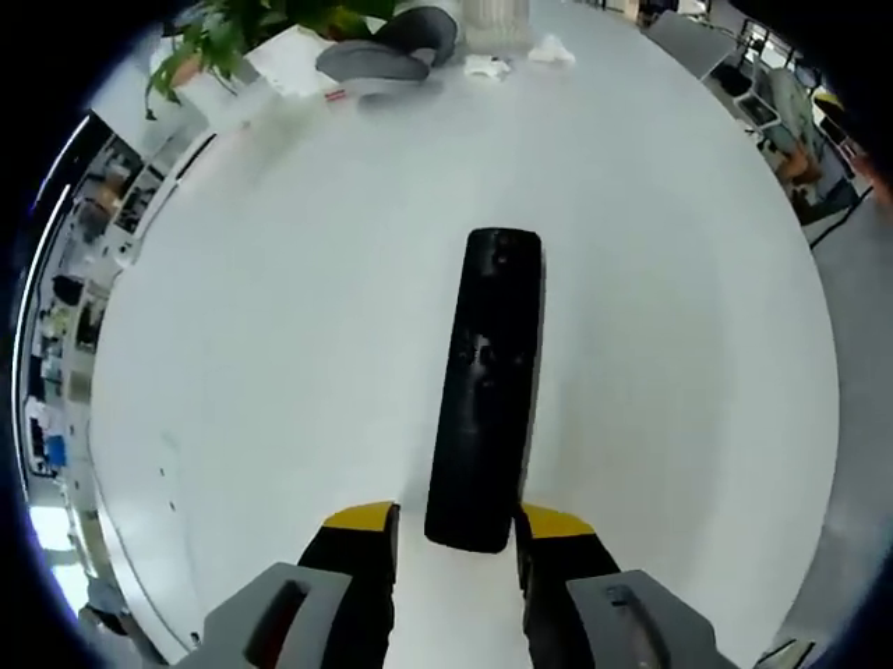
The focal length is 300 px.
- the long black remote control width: 1.6 inches.
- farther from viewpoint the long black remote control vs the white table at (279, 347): The white table.
